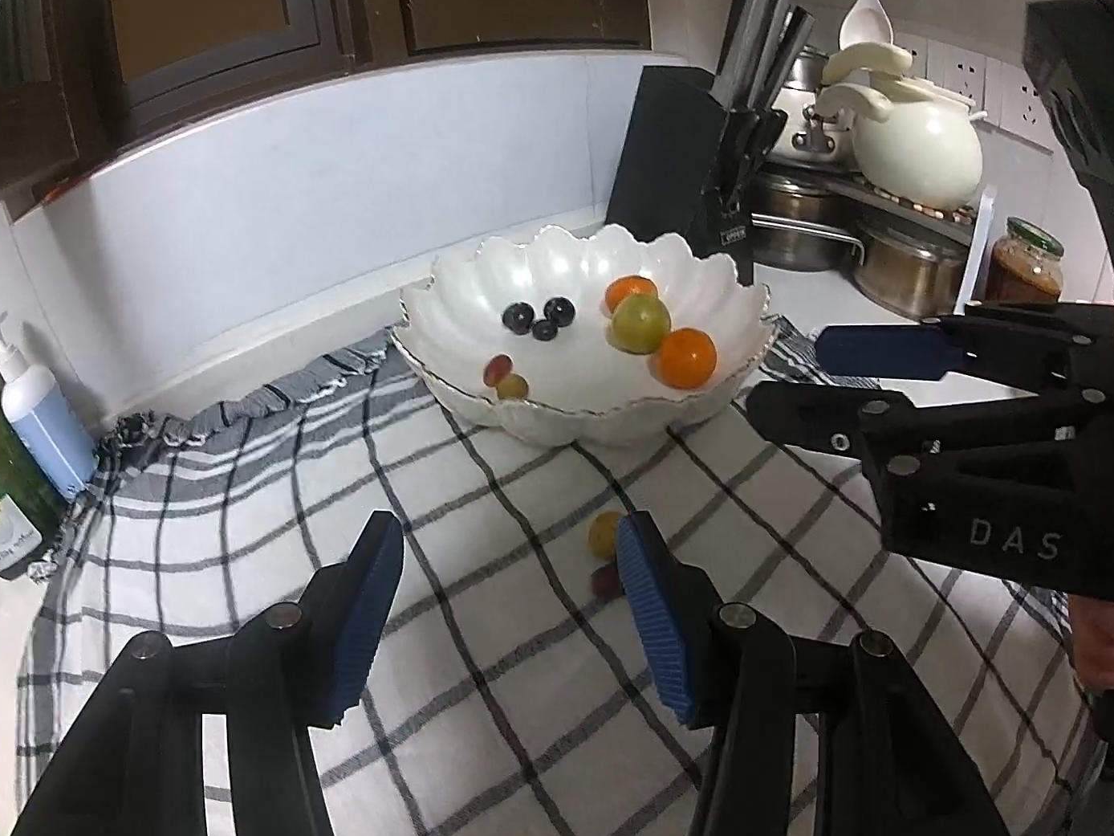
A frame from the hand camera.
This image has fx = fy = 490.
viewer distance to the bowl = 14.3 in
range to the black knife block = 16.3 in
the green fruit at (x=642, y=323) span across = 1.9 in
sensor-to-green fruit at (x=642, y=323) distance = 14.6 in
